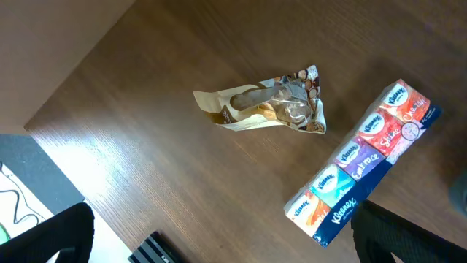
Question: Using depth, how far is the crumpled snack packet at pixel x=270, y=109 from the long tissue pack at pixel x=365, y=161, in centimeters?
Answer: Roughly 16 centimeters.

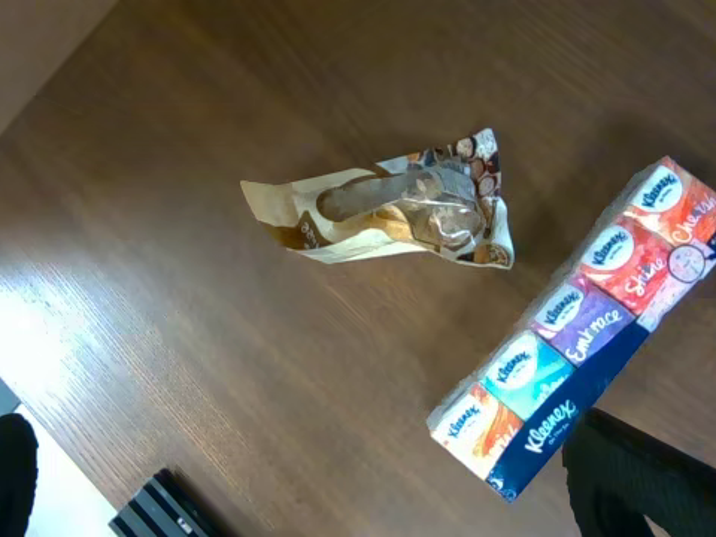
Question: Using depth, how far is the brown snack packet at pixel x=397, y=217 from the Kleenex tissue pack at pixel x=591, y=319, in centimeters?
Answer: Roughly 16 centimeters.

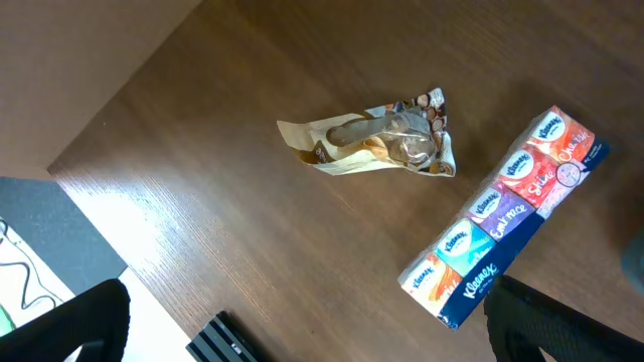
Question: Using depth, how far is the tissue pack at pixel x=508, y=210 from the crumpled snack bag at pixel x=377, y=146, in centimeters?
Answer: Roughly 16 centimeters.

